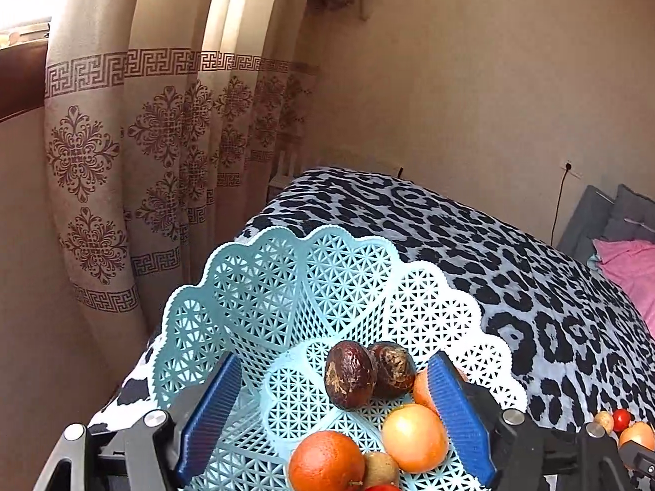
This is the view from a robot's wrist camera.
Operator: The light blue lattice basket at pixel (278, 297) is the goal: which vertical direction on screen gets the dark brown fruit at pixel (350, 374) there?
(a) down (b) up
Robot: b
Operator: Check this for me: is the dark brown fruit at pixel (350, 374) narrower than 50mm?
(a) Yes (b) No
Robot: a
